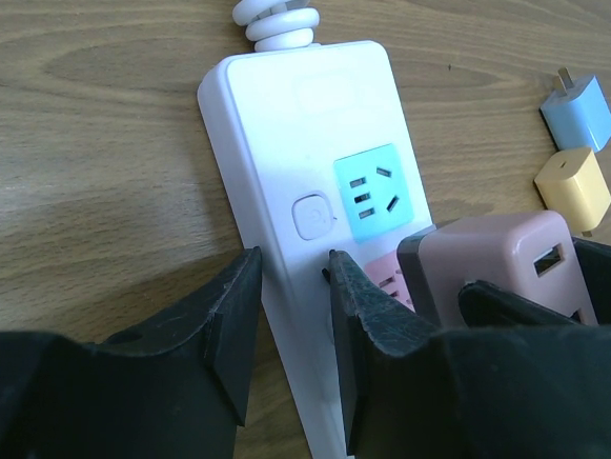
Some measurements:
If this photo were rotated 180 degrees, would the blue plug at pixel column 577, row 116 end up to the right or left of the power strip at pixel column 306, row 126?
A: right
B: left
B
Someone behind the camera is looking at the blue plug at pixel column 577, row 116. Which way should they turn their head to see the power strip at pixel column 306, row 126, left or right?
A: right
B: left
B
